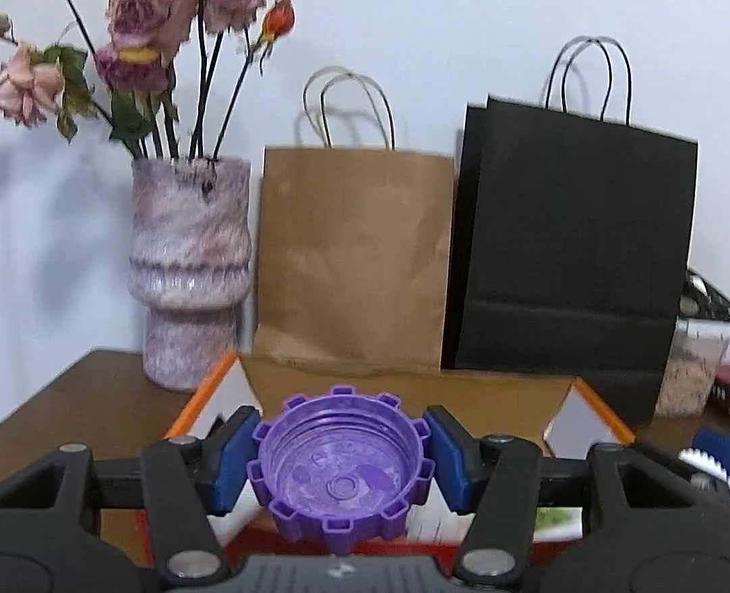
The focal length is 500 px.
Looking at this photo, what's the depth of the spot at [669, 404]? 52.5 centimeters
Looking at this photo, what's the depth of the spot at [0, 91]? 31.3 centimeters
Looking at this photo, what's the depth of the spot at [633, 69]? 52.7 centimeters
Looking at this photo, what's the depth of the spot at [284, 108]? 54.3 centimeters
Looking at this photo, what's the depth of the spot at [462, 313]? 48.7 centimeters
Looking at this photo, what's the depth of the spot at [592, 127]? 45.0 centimeters
